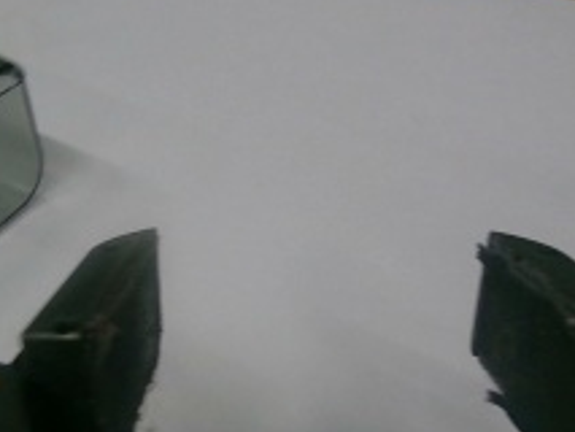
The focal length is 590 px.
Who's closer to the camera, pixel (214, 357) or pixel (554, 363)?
pixel (554, 363)
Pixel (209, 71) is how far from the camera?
28.2cm
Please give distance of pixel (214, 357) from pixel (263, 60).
17.5cm
